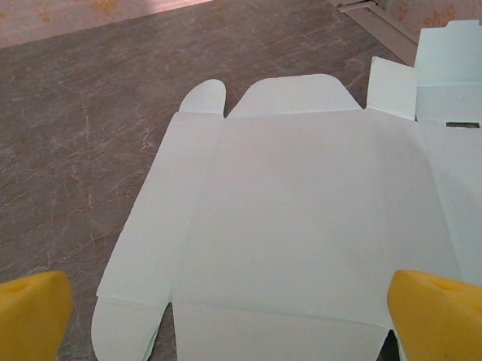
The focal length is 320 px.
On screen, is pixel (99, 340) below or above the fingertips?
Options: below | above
below
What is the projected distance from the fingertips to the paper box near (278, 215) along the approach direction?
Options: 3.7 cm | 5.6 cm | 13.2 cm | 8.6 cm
8.6 cm
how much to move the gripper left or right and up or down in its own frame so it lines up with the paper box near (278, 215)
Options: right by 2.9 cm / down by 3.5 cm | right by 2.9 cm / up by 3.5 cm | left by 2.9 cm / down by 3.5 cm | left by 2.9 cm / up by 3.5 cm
right by 2.9 cm / down by 3.5 cm
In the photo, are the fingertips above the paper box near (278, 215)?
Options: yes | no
no
